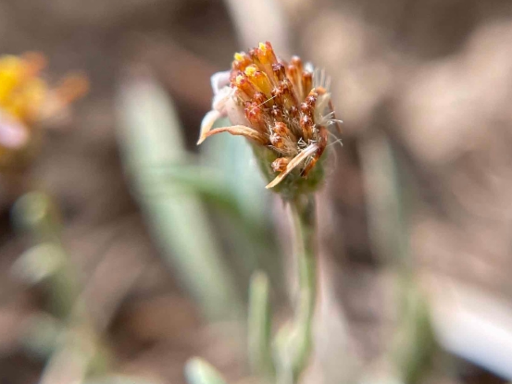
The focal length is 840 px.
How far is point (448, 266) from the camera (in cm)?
7.0
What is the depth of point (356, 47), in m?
0.070
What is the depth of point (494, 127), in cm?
6.9
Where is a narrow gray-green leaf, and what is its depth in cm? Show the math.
Location: (172, 202)
Opposite edges: (128, 84), (218, 319)
Size in pixels = √((218 - 128)² + (319 - 84)²) = 252 px
Physical size ≈ 2.0 cm
Depth = focal length × physical size / size in pixels = 840 × 2.0 / 252 = 6.7 cm
